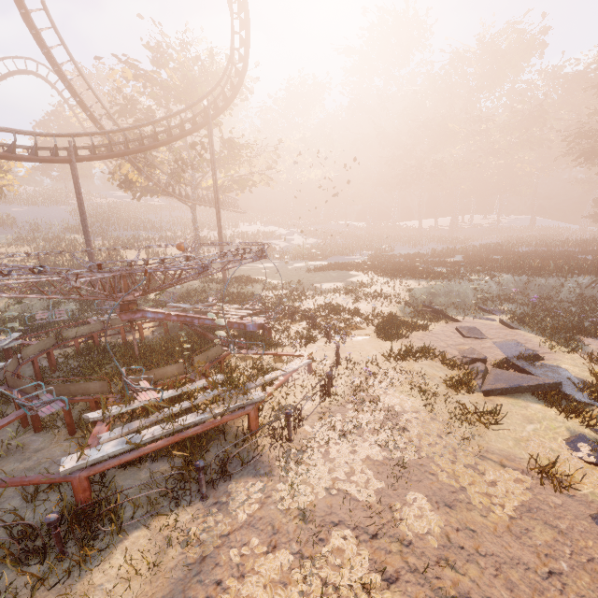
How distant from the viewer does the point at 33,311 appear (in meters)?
18.9

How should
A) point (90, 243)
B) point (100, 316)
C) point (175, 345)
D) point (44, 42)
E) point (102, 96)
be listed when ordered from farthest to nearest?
point (102, 96) > point (44, 42) > point (90, 243) > point (100, 316) > point (175, 345)

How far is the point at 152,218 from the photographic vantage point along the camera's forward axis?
5816 cm

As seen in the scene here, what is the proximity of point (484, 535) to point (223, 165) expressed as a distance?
31.8 meters

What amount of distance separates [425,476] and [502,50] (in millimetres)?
70477

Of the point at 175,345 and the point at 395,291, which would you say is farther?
the point at 395,291

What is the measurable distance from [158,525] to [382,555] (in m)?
3.44

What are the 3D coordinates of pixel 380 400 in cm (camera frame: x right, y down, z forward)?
(214, 265, 781)

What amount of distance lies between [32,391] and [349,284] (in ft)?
58.9

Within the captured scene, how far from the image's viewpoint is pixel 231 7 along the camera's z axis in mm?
17078

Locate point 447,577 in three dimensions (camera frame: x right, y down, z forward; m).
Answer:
(1.93, 3.63, 3.89)

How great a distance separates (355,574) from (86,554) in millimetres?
3832

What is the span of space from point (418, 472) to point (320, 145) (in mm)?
59808

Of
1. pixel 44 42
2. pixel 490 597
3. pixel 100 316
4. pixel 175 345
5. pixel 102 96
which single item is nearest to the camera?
pixel 490 597

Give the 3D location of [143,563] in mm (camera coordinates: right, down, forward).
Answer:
(-2185, 3720, 4199)

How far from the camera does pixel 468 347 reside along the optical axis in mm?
11773

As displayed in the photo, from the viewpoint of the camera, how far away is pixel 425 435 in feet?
21.3

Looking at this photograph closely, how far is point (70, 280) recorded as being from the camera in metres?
5.35

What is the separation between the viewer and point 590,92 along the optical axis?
180ft

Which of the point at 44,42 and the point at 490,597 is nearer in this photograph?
the point at 490,597

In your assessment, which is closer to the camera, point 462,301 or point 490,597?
point 490,597

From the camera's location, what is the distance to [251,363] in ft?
34.4

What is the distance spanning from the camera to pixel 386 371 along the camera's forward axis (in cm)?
932
